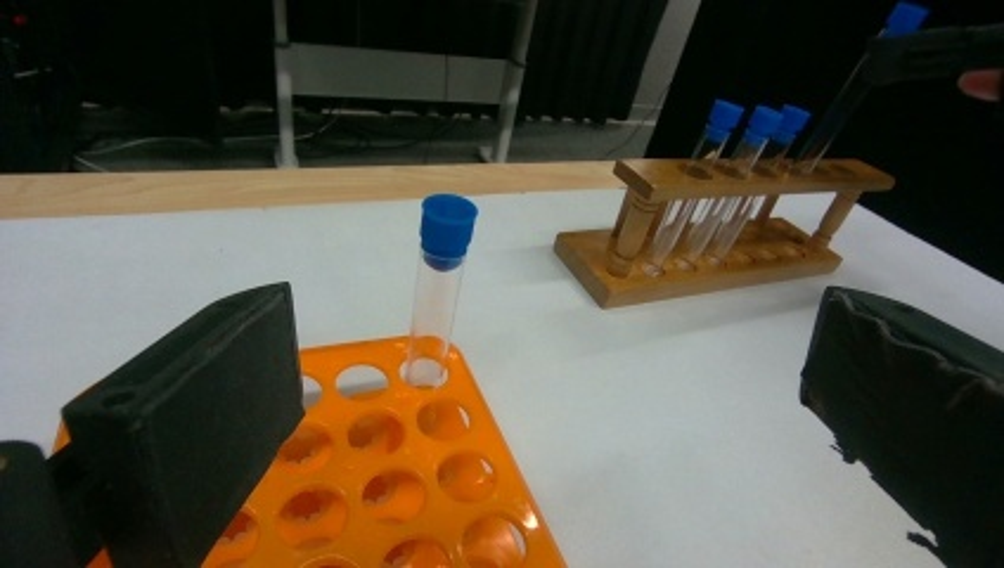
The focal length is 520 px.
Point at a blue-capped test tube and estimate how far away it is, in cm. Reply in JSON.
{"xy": [448, 209], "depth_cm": 15.2}
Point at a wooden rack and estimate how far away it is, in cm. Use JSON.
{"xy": [775, 254], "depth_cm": 40.2}
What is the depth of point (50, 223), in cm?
28.8
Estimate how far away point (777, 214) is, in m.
0.500
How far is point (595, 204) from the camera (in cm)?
44.2
